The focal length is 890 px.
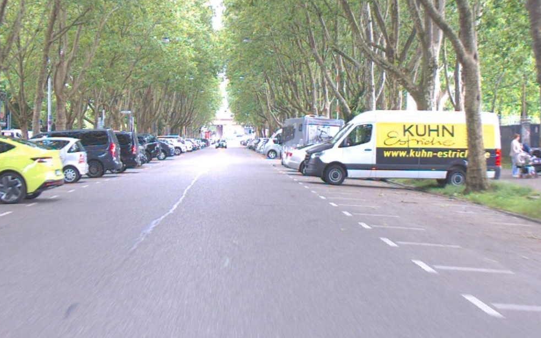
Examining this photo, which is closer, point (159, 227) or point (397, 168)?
point (159, 227)

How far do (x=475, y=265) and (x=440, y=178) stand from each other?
22166 mm

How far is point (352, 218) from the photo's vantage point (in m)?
17.0

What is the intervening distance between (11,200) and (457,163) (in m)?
16.6

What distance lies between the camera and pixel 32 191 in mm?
21030

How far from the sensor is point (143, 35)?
72.9 m

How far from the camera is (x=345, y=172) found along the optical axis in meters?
31.2

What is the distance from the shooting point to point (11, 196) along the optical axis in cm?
2103

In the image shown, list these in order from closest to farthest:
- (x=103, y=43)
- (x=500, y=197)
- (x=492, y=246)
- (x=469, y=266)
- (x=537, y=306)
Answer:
(x=537, y=306)
(x=469, y=266)
(x=492, y=246)
(x=500, y=197)
(x=103, y=43)

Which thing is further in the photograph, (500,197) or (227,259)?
(500,197)

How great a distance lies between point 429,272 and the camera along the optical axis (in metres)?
10.3

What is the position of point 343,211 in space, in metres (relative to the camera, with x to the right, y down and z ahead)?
(1.51, 0.84, 18.41)

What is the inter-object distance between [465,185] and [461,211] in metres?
8.92

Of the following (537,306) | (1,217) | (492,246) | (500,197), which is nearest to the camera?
(537,306)

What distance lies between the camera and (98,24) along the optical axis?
6019 cm

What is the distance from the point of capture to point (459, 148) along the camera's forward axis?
103 feet

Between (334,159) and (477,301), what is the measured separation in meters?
22.5

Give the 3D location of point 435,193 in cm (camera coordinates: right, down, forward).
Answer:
(511, 72, 2765)

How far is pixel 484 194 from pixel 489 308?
17.7 metres

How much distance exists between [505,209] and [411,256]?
11.2 metres

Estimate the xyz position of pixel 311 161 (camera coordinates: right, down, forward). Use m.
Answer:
(1.43, -0.25, 31.42)

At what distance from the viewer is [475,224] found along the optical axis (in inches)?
692
